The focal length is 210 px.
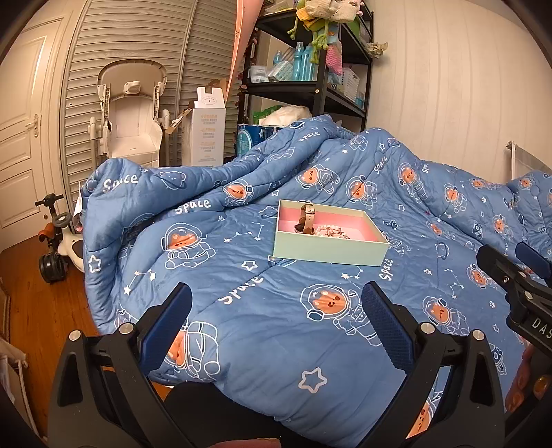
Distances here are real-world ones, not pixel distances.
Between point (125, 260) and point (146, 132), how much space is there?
1212 millimetres

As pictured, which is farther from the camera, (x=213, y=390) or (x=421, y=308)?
(x=421, y=308)

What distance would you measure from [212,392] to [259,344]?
81 mm

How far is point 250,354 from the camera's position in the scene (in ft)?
0.58

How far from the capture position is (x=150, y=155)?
3.436ft

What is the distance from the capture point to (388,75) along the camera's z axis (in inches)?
43.52

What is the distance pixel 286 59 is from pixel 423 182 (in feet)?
3.00

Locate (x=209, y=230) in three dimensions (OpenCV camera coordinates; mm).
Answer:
(-117, 13, 369)

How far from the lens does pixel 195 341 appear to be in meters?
0.18

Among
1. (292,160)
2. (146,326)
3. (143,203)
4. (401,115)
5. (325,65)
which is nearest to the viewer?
(146,326)

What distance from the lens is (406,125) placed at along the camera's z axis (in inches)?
46.46

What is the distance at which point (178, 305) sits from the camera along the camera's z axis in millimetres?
89

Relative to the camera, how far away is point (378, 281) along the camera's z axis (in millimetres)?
310

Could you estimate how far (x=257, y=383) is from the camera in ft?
0.51

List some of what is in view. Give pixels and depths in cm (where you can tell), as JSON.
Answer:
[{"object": "mint-green box", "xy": [328, 253], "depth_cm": 33.7}, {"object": "tall white carton", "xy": [206, 131], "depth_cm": 63.4}, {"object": "ride-on toy", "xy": [55, 241]}, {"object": "white baby chair", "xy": [129, 116], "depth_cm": 99.0}, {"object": "watch", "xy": [306, 219], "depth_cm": 40.4}, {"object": "black shelf rack", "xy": [310, 86], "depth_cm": 77.4}]

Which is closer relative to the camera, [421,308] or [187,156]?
[421,308]

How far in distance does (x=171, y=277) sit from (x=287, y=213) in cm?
28.9

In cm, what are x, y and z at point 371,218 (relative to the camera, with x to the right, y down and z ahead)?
(26.7, -1.2, 54.7)
